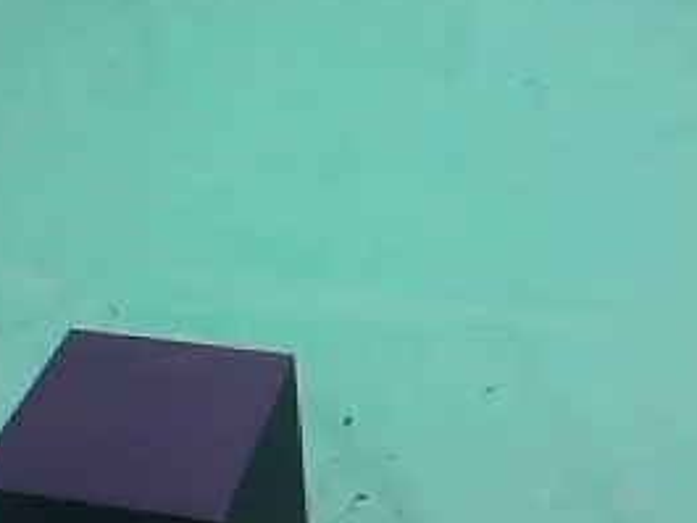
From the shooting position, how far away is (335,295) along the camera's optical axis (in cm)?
39.5

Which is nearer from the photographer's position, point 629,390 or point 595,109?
point 629,390

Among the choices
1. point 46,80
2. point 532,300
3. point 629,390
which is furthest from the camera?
point 46,80

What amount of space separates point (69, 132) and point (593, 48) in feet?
0.70

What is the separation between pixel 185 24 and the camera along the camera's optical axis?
0.58 meters

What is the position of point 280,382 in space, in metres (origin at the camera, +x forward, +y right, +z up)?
(0.274, -0.015, -0.026)

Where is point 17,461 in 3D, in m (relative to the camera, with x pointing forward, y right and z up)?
(0.255, -0.066, -0.040)

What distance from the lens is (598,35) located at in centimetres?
55.2

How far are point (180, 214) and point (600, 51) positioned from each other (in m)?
0.20

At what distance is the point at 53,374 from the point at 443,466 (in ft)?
0.34

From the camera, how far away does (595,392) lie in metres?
0.35

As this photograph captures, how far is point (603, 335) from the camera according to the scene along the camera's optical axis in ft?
1.23

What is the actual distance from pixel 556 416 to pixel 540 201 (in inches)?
4.49

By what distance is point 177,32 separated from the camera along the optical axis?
0.57m

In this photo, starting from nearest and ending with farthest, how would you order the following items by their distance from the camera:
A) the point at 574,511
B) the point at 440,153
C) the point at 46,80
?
the point at 574,511 < the point at 440,153 < the point at 46,80

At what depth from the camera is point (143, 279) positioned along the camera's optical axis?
405 mm

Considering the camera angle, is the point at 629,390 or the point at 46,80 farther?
the point at 46,80

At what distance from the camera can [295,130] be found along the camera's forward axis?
1.603 ft

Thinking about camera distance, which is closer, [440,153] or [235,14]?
[440,153]

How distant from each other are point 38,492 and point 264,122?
10.62 inches

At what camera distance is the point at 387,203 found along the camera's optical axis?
44.1 cm

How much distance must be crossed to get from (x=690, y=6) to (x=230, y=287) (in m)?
0.28

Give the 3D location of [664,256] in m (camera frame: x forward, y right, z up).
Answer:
(0.408, 0.098, 0.001)
